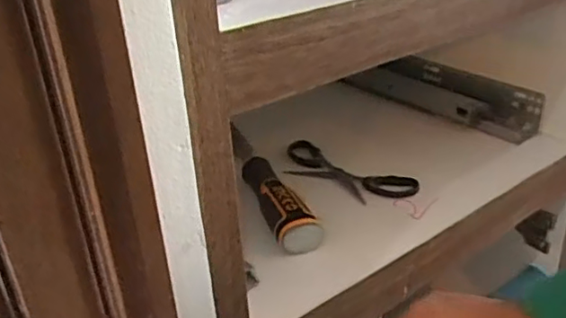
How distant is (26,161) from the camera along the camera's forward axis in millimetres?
221

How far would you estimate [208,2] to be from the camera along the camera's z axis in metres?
0.295

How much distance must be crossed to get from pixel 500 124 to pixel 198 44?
465mm

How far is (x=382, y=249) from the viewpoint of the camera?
0.506 metres

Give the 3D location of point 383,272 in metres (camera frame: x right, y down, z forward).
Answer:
(0.079, 0.090, 0.478)

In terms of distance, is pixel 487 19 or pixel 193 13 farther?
pixel 487 19

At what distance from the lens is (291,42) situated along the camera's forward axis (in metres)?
0.335

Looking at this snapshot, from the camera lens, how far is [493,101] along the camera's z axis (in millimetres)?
681

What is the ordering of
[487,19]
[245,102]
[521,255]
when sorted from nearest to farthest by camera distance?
[245,102] → [487,19] → [521,255]

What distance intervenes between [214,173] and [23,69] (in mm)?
142

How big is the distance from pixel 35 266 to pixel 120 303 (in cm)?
4.8

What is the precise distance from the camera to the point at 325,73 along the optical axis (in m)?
0.357

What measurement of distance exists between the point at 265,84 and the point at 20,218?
15.3 centimetres

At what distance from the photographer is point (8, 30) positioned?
201 millimetres

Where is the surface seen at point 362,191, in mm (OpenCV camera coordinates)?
(76, 31, 576)

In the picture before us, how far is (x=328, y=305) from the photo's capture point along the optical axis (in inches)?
17.66

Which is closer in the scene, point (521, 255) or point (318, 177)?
point (318, 177)

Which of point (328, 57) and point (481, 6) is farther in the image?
point (481, 6)

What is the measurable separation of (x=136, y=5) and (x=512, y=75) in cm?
51.3

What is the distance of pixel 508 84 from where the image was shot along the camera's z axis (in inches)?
26.49

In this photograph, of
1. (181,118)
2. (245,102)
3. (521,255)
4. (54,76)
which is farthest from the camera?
(521,255)

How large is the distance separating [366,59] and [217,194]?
126 millimetres

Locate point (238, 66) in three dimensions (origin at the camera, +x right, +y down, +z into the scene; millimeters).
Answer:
(-24, -49, 319)
